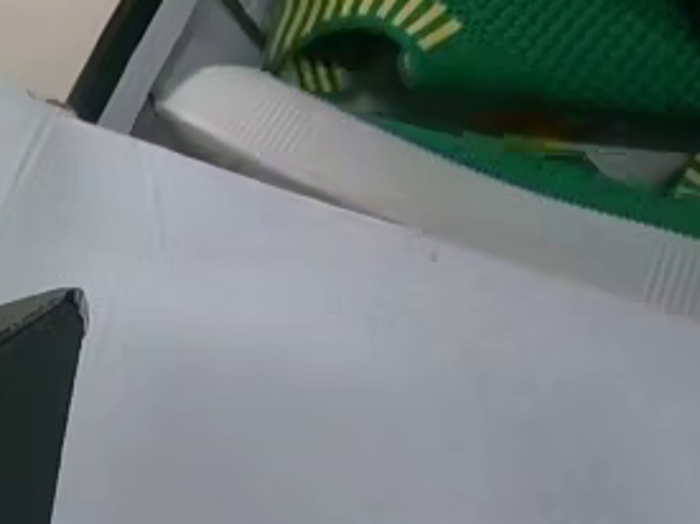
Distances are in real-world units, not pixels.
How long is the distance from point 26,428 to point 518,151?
0.477ft

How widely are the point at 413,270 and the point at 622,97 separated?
65 mm

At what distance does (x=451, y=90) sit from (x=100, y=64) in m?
0.076

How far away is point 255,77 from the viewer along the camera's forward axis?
221 millimetres

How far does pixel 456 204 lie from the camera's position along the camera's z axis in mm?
193

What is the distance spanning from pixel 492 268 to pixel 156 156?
0.230 ft

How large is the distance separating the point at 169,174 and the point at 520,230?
69 millimetres

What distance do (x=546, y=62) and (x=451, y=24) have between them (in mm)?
22

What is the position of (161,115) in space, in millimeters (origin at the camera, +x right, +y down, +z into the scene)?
(-41, -32, 221)

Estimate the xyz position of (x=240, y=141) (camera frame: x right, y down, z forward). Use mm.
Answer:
(-23, -25, 210)

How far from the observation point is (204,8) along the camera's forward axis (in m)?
0.232

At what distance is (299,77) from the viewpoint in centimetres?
24.0

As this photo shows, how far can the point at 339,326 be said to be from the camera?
177 millimetres

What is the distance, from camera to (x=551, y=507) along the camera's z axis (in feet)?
0.500

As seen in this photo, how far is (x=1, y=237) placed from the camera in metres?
0.195

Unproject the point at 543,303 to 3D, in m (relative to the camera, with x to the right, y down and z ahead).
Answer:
(0.033, 0.007, 0.173)

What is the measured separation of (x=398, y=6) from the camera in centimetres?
22.3

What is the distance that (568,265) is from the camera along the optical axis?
183mm
